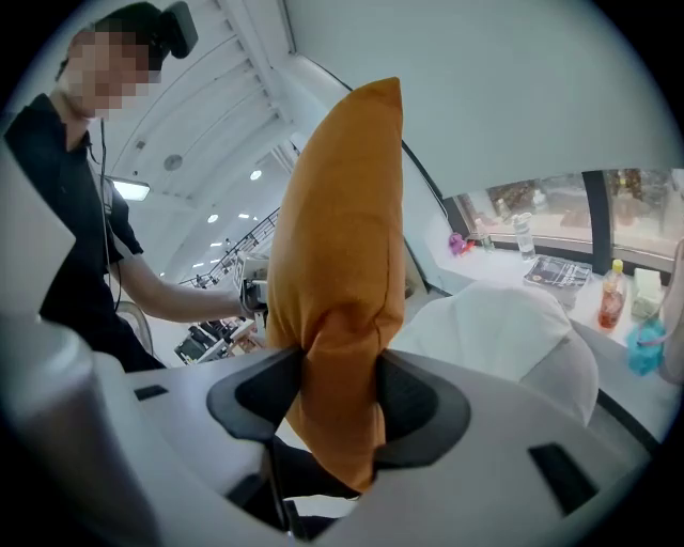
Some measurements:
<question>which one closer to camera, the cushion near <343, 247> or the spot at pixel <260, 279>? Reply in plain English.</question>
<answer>the cushion near <343, 247></answer>
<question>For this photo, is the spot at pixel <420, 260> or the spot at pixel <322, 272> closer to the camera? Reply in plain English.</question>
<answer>I'd say the spot at pixel <322, 272>.</answer>
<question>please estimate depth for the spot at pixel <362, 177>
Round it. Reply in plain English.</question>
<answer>The camera is 4 in from the spot at pixel <362, 177>.</answer>
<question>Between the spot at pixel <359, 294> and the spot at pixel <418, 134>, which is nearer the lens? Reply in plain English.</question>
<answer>The spot at pixel <359, 294> is closer.</answer>
